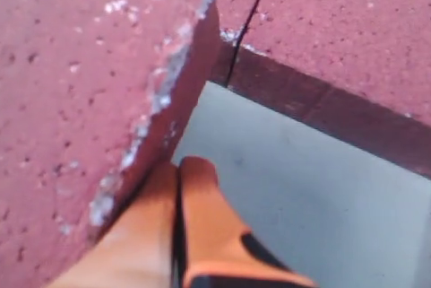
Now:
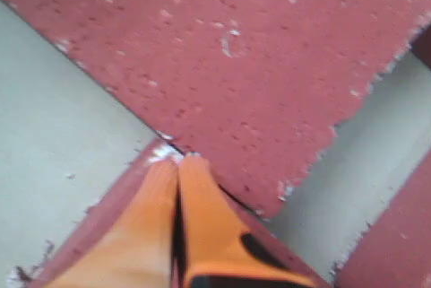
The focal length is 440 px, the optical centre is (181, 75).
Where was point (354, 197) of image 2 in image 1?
out of view
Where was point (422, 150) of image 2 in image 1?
[426, 264]
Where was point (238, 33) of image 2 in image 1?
hidden
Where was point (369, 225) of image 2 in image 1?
out of view
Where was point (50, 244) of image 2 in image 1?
out of view
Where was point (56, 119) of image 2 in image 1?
out of view
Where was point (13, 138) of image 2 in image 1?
out of view
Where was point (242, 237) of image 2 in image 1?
on the gripper
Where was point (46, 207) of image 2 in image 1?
out of view
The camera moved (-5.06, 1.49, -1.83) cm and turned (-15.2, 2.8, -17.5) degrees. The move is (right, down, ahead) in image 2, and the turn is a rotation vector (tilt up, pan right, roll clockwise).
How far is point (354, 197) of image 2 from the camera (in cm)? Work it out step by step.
Same point in image 1: out of view, so can't triangulate
Depth ≈ 22.1 cm
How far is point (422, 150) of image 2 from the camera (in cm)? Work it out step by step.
Same point in image 1: (426, 264)
Lens distortion: small
Corrected for the turn = (426, 264) rotated by (15.2, -2.8, 17.5) degrees = (335, 189)
Parallax in x = 335 - 422 = -87 px
Pixels from centre = 335 - 181 = 154 px
Depth = (focal length × move right - pixels from centre × move ahead) / parallax = (440 × (-5.06) - 154 × (-1.83)) / (-87) = (-2226.4 - (-281.82)) / (-87) = -1944.58 / (-87) = 22.4 cm
